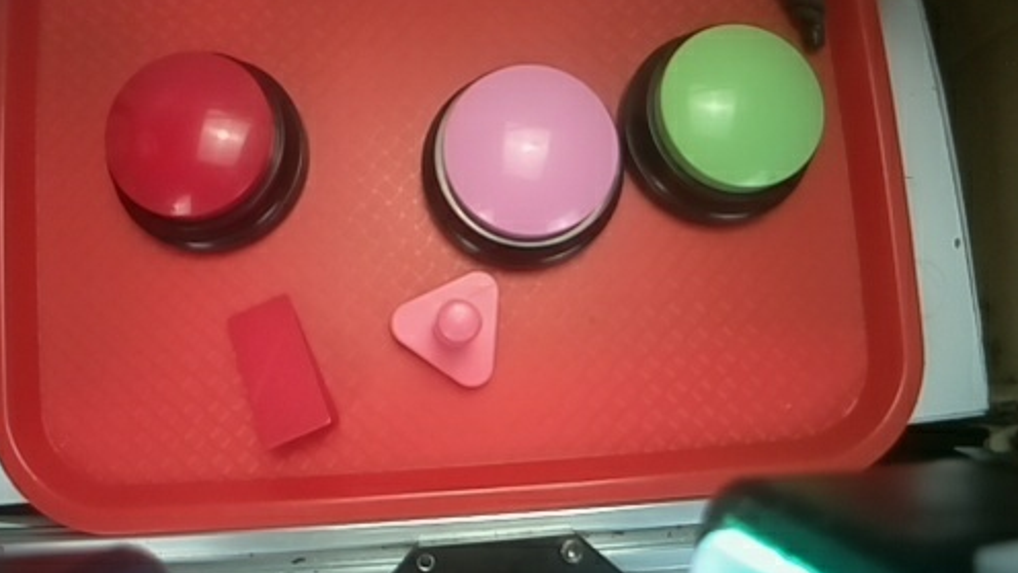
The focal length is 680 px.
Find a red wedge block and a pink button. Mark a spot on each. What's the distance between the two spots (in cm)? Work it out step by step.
Red wedge block: pixel (280, 374), depth ≈ 29.0 cm
Pink button: pixel (528, 155), depth ≈ 27.5 cm
Gap across the image ≈ 13.8 cm
Depth gap = 29.0 − 27.5 = 1.5 cm
Total distance = √(gap across the image² + depth gap²) = √(13.8² + 1.5²) = 13.9 cm
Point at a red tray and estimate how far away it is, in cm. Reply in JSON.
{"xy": [645, 399], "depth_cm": 30.0}
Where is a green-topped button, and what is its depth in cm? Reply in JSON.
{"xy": [735, 109], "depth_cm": 27.5}
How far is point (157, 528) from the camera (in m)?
0.280
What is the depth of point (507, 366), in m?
0.299
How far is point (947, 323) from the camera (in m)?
0.309
